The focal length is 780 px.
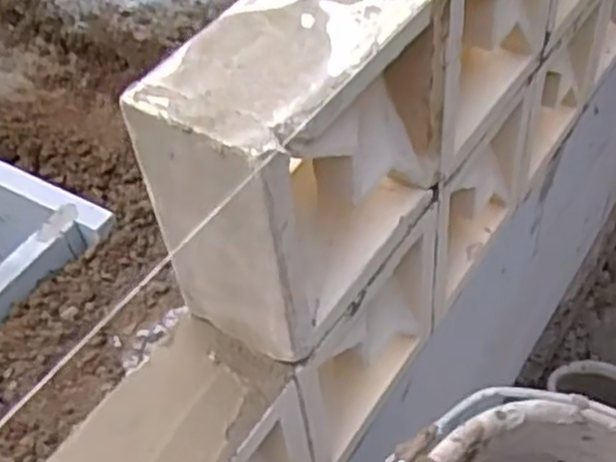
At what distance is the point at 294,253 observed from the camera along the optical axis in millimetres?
462

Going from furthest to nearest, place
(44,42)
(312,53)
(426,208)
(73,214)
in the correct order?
(44,42) > (73,214) > (426,208) > (312,53)

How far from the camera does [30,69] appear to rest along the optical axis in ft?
7.31

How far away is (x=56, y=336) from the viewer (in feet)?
5.87

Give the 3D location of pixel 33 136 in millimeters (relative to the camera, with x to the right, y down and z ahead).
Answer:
(-742, -254, 2107)

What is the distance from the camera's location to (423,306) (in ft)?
2.35

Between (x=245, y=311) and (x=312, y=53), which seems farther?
(x=245, y=311)

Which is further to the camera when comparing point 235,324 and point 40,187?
point 40,187

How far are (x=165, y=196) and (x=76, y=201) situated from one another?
1583 mm

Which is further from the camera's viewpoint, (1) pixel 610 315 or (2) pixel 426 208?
(1) pixel 610 315

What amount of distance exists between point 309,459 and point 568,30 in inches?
18.44

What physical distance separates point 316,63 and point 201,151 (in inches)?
3.22

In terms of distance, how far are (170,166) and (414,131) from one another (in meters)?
0.20

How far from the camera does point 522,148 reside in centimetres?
79.4

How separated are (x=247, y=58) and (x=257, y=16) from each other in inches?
1.53

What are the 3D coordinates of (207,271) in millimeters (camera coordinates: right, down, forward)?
(-65, 26, 502)

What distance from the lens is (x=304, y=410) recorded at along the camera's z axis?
56.6 centimetres

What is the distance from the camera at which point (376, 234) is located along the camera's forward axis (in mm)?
571

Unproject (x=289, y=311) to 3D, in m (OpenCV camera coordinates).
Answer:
(-0.012, 0.049, 0.481)

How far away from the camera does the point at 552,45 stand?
0.72m

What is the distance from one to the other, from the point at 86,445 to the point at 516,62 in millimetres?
455

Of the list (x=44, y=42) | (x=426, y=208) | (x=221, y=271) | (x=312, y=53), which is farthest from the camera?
(x=44, y=42)

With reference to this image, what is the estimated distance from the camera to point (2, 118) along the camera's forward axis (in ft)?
7.04
